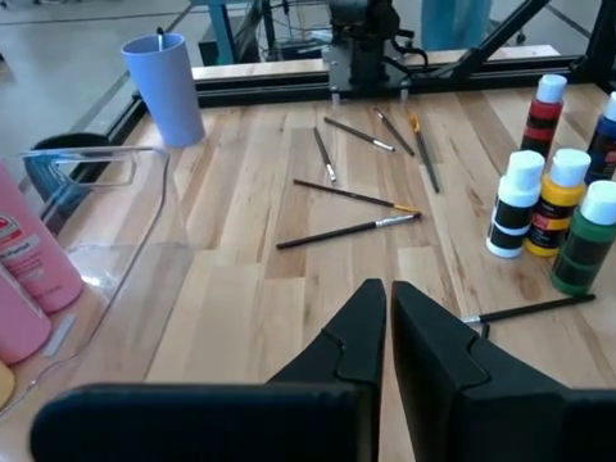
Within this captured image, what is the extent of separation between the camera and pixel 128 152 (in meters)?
0.392

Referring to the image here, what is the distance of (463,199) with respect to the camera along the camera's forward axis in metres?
0.442

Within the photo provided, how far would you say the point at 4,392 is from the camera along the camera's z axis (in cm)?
32.7

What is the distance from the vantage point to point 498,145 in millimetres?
514

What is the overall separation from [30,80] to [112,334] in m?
3.891

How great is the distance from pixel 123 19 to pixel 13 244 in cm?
500.3

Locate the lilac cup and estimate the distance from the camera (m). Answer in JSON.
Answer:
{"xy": [166, 87], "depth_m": 0.542}

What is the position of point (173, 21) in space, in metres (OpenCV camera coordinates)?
(-1.224, -1.934, 3.961)

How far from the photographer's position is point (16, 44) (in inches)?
163.81

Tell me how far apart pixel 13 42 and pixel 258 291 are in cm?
498.7

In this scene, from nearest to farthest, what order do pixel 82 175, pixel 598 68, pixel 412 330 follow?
1. pixel 412 330
2. pixel 82 175
3. pixel 598 68

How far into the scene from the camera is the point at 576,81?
625 mm

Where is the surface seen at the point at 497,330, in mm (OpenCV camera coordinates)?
(151, 79, 316)

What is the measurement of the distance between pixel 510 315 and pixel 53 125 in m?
3.154

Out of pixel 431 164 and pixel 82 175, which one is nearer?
pixel 431 164

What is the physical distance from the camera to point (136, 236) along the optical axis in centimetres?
46.0

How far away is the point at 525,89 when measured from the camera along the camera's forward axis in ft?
2.066

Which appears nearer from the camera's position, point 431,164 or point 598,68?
point 431,164

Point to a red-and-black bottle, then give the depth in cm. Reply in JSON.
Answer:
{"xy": [546, 116], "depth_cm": 43.5}
